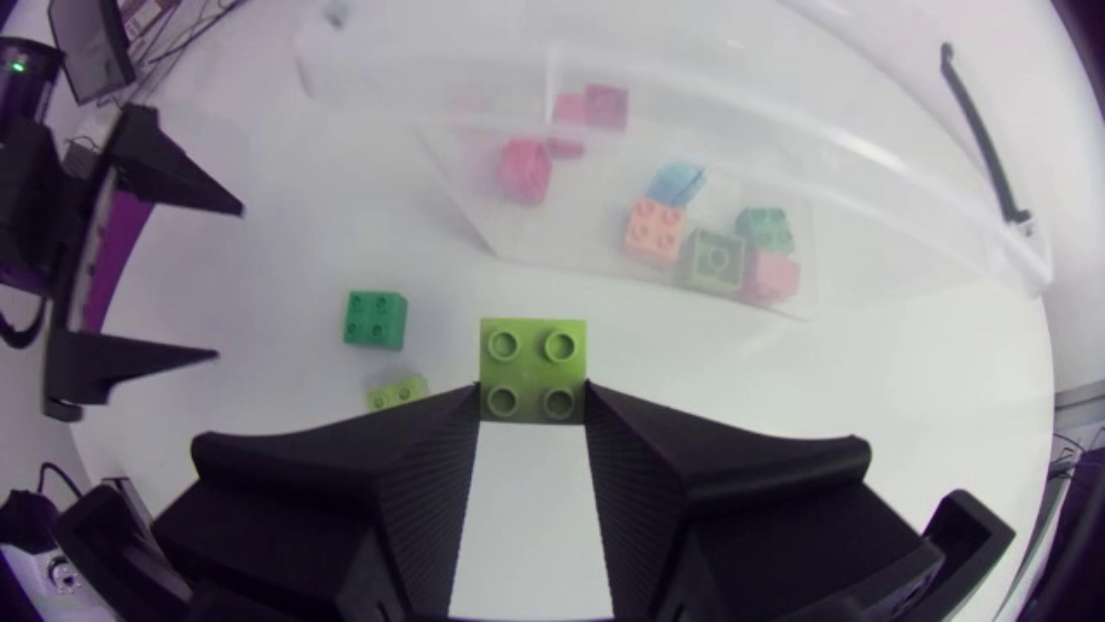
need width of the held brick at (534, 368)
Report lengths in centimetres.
~2.9 cm
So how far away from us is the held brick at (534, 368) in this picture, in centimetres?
~10.6 cm
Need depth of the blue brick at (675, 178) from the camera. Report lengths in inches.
~4.0 in
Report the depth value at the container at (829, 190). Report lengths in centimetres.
~7.5 cm
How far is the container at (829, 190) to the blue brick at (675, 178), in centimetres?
~4.3 cm
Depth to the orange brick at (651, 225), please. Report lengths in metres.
~0.146 m
